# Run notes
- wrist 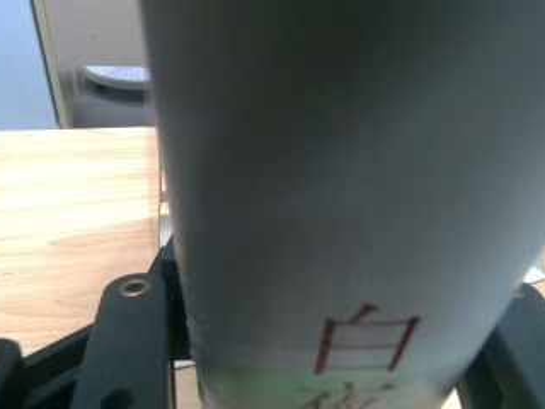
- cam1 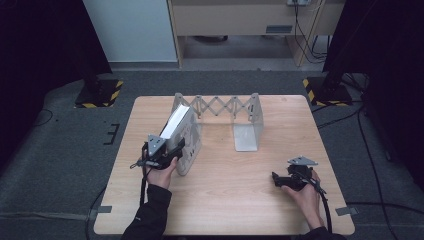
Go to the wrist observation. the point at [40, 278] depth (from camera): 24 cm
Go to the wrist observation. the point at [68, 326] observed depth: 21 cm
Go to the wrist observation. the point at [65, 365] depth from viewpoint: 7 cm
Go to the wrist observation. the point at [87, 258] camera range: 26 cm
